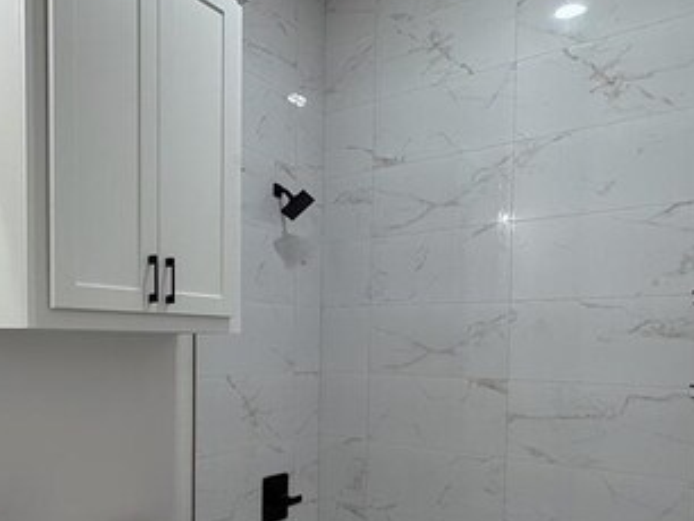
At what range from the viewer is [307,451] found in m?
2.52

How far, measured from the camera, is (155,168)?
1.55m

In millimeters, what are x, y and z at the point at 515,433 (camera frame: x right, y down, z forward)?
(584, 625, 2180)

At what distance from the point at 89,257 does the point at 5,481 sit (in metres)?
0.65

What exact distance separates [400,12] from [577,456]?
1.81m

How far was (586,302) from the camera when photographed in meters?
2.13

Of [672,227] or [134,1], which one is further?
[672,227]

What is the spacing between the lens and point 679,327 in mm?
1974

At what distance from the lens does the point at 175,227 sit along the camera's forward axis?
160 centimetres

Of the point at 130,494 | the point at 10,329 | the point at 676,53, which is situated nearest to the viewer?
the point at 10,329

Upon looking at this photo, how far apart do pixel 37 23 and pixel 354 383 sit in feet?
5.65

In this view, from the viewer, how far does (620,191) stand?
2.12 metres

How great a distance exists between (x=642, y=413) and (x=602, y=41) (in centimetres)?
119

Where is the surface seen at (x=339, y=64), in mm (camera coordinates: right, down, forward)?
(-58, -800, 2804)

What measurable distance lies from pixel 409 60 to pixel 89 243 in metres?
1.65

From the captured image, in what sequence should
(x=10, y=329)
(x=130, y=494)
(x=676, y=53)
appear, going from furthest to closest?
(x=676, y=53) > (x=130, y=494) > (x=10, y=329)

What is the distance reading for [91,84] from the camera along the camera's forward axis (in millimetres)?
1417

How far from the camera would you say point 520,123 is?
2331mm

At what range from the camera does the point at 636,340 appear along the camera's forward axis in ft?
6.66

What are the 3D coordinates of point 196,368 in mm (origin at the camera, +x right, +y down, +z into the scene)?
(-523, 375, 2036)

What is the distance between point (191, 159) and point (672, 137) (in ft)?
4.72

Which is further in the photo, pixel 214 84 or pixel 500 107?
pixel 500 107

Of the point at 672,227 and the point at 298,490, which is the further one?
the point at 298,490
